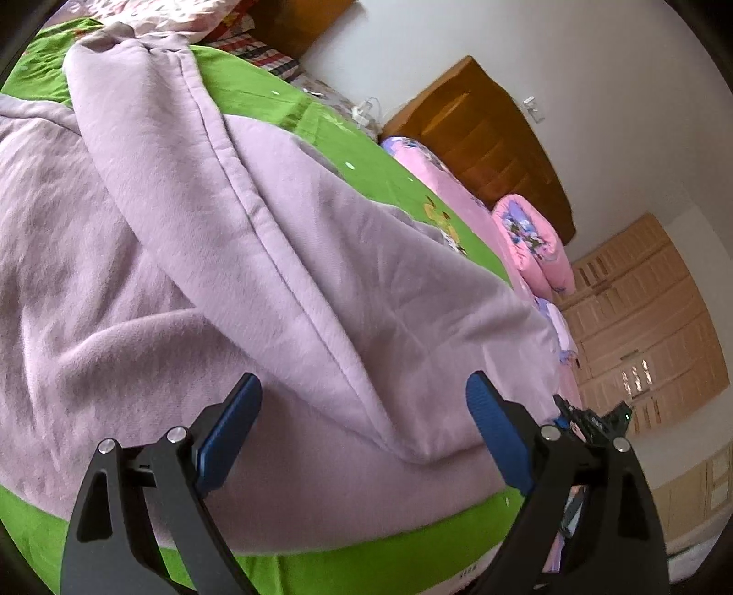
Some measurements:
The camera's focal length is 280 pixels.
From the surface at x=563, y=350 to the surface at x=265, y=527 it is 174 cm.
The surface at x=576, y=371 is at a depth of 210 cm.
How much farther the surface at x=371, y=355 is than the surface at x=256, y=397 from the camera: 6 cm.
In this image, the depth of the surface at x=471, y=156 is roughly 136 cm.
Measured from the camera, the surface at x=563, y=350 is 134 cm away.
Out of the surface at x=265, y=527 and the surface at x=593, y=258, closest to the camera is the surface at x=265, y=527.
